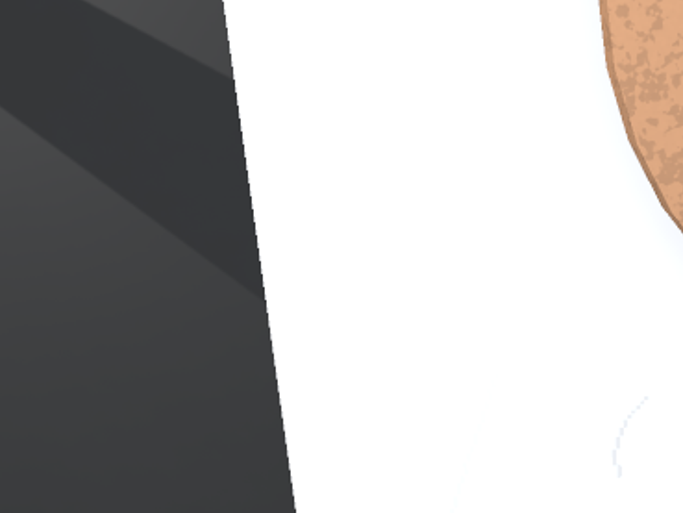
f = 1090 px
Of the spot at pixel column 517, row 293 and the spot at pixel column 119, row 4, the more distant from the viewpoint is the spot at pixel column 119, row 4.
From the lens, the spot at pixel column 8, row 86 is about 94.5 cm away.
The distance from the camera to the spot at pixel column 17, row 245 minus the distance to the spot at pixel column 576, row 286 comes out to 84.5 cm.
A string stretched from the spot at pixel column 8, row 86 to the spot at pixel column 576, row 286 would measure 88.6 cm.
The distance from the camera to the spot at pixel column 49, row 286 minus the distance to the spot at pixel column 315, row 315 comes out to 85.1 cm.
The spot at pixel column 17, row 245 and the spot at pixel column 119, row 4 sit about 22.9 cm from each other.
